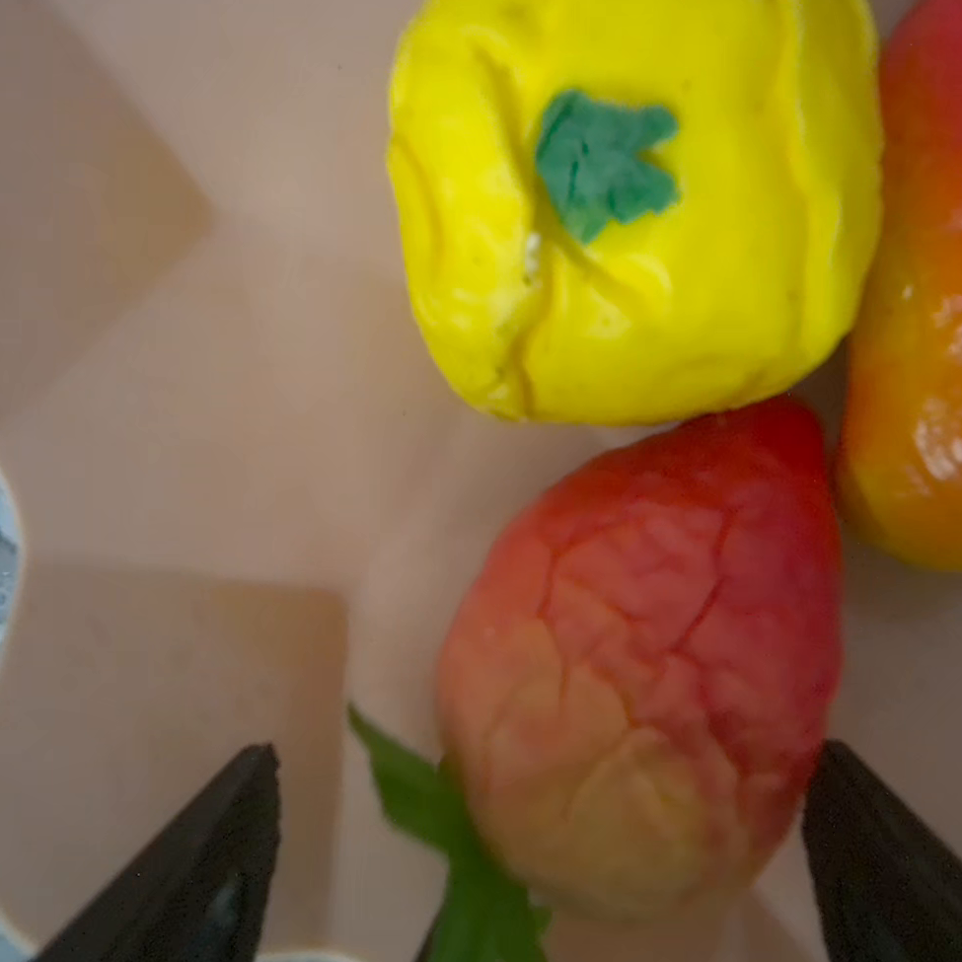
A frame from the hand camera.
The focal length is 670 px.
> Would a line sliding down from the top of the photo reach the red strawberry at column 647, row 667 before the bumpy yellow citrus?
no
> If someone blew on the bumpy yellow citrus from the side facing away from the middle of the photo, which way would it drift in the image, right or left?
left
